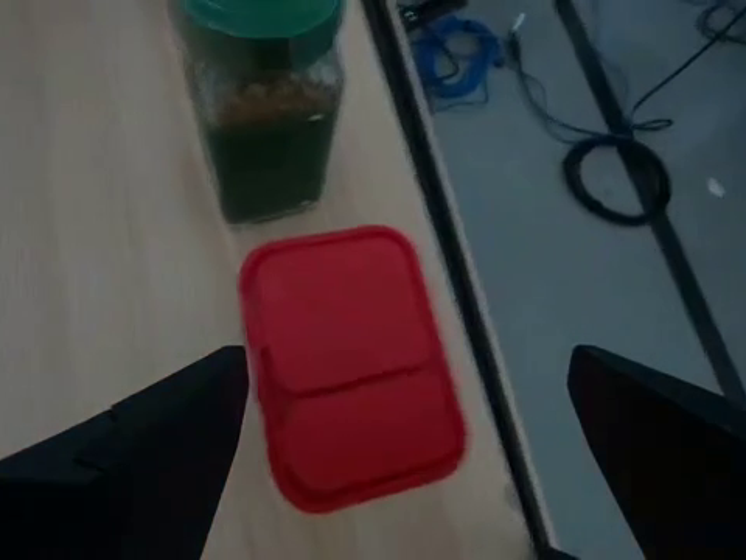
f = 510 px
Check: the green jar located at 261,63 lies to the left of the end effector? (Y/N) Y
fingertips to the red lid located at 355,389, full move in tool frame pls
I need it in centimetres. left: 1.2 centimetres, down: 1.2 centimetres and forward: 1.0 centimetres
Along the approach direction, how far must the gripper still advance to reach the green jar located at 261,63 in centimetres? 4.1 centimetres
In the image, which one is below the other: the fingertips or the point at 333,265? the fingertips
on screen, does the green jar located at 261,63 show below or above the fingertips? above
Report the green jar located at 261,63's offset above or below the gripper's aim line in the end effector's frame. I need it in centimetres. up: 6.3 centimetres
